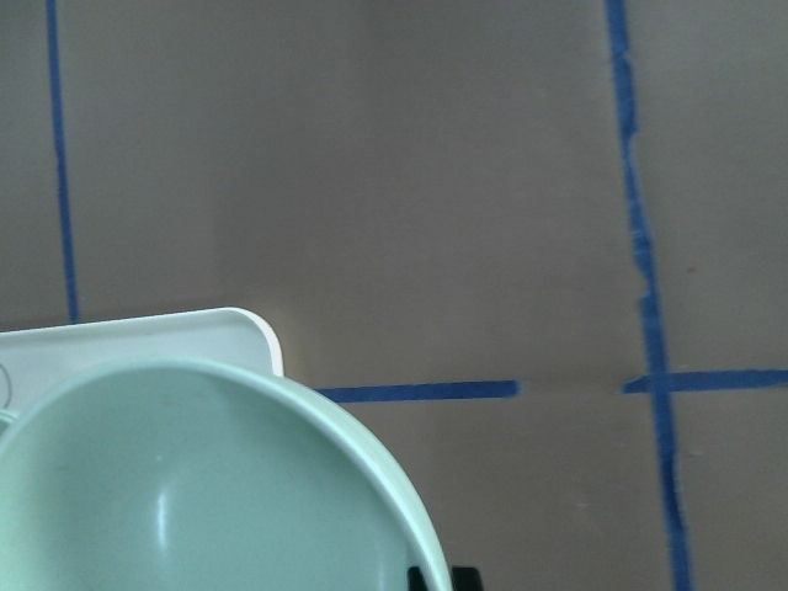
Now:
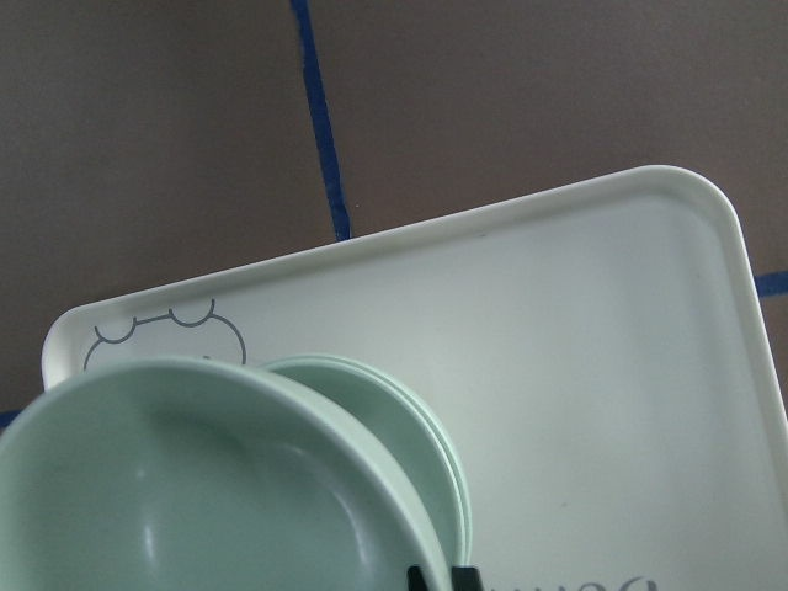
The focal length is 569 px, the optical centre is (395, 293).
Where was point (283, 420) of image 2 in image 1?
out of view
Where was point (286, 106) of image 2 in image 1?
[48, 219]
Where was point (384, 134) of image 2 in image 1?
[102, 251]
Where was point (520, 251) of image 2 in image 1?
[167, 349]
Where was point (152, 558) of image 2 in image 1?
out of view
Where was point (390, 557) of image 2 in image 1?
out of view
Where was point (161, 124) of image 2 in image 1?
out of view
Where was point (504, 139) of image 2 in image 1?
[168, 269]
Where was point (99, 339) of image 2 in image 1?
out of view
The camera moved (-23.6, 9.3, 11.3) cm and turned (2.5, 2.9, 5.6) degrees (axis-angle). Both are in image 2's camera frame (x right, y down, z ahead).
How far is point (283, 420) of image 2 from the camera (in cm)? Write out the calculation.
Match in image 1: out of view, so can't triangulate
Depth by eye ≈ 19.1 cm
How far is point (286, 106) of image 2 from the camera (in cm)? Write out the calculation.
Match in image 1: (48, 219)
Lens distortion: small
Corrected for the turn = (48, 219) rotated by (-2.5, -2.9, -5.6) degrees = (4, 279)
Parallax in x = 4 − 286 = -282 px
Pixels from centre = 4 − 395 = -391 px
Depth = (focal length × move right − pixels from centre × move ahead) ÷ parallax = (569 × (-23.6) − (-391) × 11.3) ÷ (-282) = (-13428.4 − (-4418.3)) ÷ (-282) = -9010.1 ÷ (-282) = 32.0 cm
